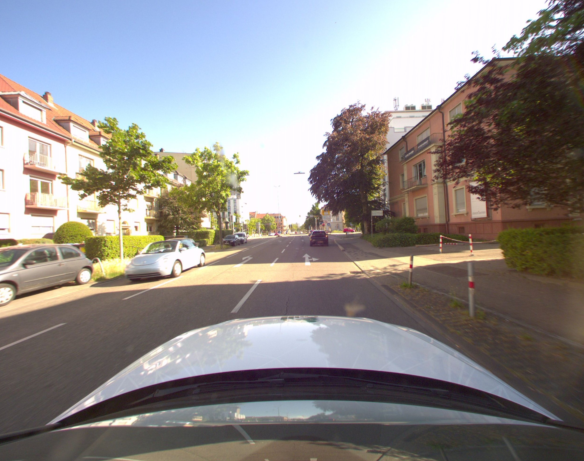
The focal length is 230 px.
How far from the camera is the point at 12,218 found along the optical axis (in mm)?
16530

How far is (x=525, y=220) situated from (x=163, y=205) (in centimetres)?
3754

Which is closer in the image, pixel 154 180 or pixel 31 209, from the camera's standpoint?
pixel 154 180

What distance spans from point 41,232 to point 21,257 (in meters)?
15.7

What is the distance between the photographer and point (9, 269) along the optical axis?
628 centimetres

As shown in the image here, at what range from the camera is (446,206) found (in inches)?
764

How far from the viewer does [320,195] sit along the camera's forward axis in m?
28.5

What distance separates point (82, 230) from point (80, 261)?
1447cm

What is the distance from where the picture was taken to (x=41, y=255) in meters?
7.54

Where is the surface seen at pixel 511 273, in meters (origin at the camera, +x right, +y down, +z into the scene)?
(5.93, 1.14, 6.07)

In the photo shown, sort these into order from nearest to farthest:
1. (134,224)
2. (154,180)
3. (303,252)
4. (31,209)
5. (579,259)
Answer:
(579,259)
(154,180)
(303,252)
(31,209)
(134,224)

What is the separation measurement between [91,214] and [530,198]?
31.0m

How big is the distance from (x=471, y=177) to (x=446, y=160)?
134 cm

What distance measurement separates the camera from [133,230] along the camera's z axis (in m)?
28.7

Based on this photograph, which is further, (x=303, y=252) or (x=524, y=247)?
(x=303, y=252)

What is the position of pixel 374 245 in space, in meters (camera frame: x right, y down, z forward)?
(6.43, 1.15, 17.62)

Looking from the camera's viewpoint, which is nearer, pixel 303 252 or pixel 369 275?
pixel 369 275

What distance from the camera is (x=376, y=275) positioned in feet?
24.9

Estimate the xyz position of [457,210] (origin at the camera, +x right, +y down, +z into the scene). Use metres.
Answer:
(13.46, -1.60, 18.25)

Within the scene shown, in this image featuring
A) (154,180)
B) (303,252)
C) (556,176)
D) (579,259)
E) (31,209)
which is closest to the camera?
(579,259)

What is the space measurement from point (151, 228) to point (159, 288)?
99.1 ft

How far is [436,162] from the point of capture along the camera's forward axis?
6874mm

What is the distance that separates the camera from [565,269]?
489 cm
